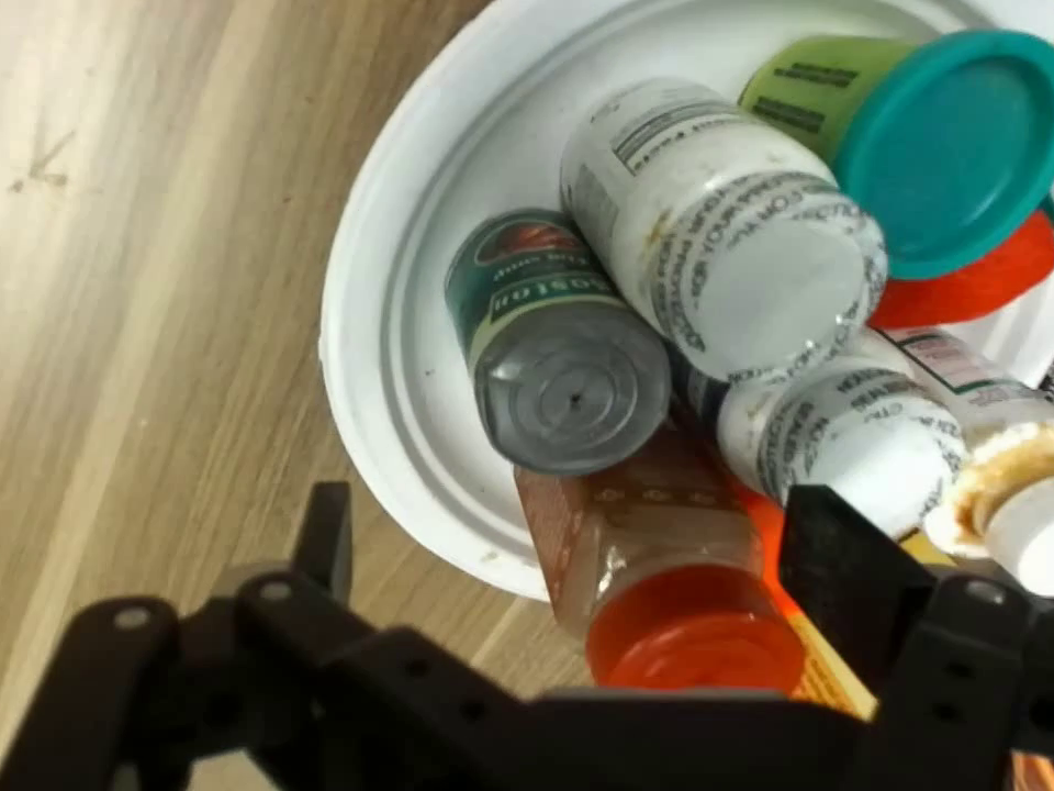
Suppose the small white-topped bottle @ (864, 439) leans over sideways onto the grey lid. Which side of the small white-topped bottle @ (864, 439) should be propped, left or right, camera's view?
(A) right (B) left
B
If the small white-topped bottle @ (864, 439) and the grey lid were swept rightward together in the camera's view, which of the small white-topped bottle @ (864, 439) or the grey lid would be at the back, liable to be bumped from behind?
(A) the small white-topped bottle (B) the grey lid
B
